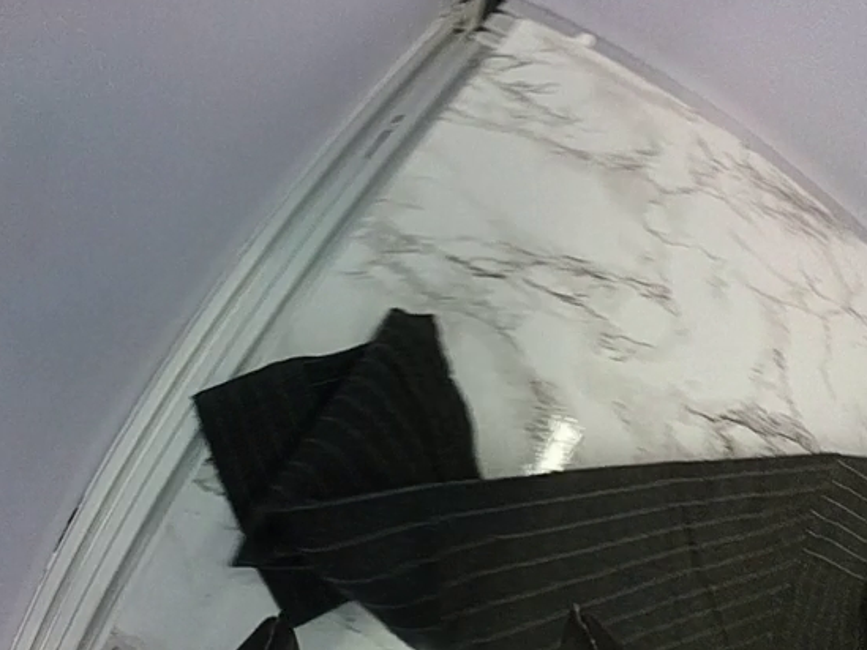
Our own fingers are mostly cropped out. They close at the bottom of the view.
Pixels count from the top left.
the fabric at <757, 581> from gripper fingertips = 230 mm
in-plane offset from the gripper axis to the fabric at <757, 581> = right 175 mm; down 112 mm
